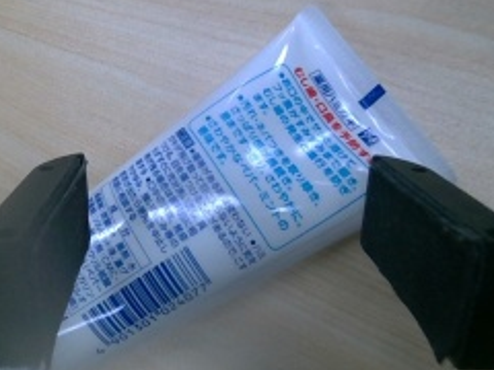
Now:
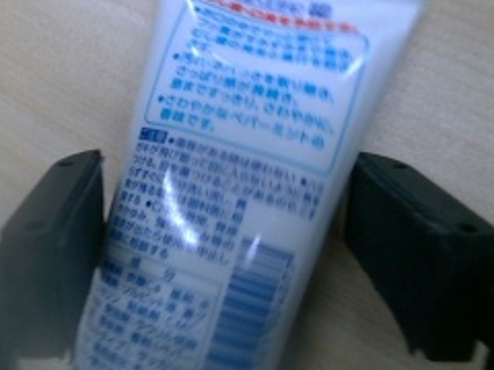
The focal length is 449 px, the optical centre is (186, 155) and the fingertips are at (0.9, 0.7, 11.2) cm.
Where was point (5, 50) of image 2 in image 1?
[21, 107]
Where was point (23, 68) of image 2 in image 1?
[35, 119]
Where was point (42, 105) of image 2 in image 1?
[50, 146]
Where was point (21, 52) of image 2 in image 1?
[33, 107]
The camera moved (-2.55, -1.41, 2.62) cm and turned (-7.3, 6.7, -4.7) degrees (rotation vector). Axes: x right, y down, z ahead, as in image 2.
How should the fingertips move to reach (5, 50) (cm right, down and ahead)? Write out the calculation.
In image 1: (21, 107)
Lens distortion: small
With the camera's turn undone = (21, 107) rotated by (7.3, -6.7, 4.7) degrees = (-39, 27)
Parallax in x = -39 − 5 = -44 px
Pixels from centre = -39 − 186 = -225 px
Depth = (focal length × move right − pixels from centre × move ahead) / parallax = (449 × (-2.55) − (-225) × 2.62) / (-44) = (-1144.95 − (-589.5)) / (-44) = -555.45 / (-44) = 12.6 cm
Right of the camera = (x − centre x) × depth / focal length = (5 − 186) × 12.6 / 449 = -5.1 cm
Down from the camera = (y − centre y) × depth / focal length = (50 − 155) × 12.6 / 449 = -2.9 cm
Offset = (right, down, depth) − fingertips = (-5.1, -2.9, 12.6) − (0.9, 0.7, 11.2) = (-6.0, -3.6, 1.4) cm
Between the fingers? no
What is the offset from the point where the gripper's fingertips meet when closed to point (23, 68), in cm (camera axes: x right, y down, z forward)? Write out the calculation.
In image 1: (35, 119)
Lens distortion: small
With the camera's turn undone = (35, 119) rotated by (7.3, -6.7, 4.7) degrees = (-24, 42)
Parallax in x = -24 − 23 = -47 px
Pixels from centre = -24 − 186 = -210 px
Depth = (focal length × move right − pixels from centre × move ahead) / parallax = (449 × (-2.55) − (-210) × 2.62) / (-47) = (-1144.95 − (-550.2)) / (-47) = -594.75 / (-47) = 12.7 cm
Right of the camera = (x − centre x) × depth / focal length = (23 − 186) × 12.7 / 449 = -4.6 cm
Down from the camera = (y − centre y) × depth / focal length = (68 − 155) × 12.7 / 449 = -2.5 cm
Offset = (right, down, depth) − fingertips = (-4.6, -2.5, 12.7) − (0.9, 0.7, 11.2) = (-5.5, -3.2, 1.5) cm
Between the fingers? no
